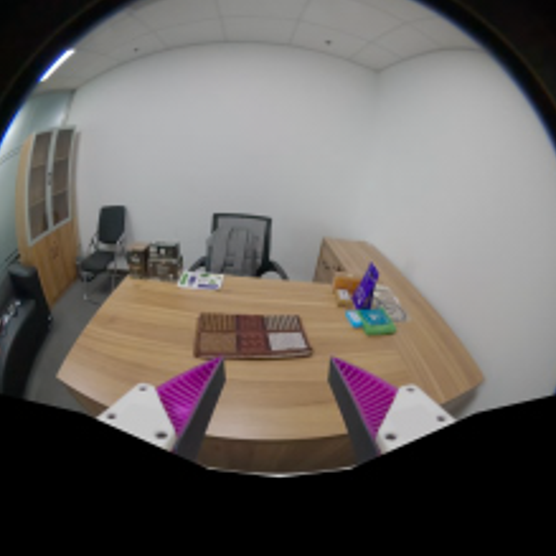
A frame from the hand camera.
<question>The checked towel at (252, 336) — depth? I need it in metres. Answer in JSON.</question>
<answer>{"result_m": 0.67}</answer>
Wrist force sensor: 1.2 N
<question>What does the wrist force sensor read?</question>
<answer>1.2 N</answer>
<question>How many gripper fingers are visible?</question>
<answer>Two.</answer>
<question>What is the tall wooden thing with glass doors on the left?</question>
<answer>It is a cabinet.</answer>
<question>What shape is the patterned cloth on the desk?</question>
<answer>The patterned cloth is roughly rectangular.</answer>
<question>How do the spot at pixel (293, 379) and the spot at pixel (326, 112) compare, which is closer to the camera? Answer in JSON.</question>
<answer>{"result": "spot at pixel (293, 379)"}</answer>
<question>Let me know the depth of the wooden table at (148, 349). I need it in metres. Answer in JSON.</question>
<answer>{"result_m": 0.56}</answer>
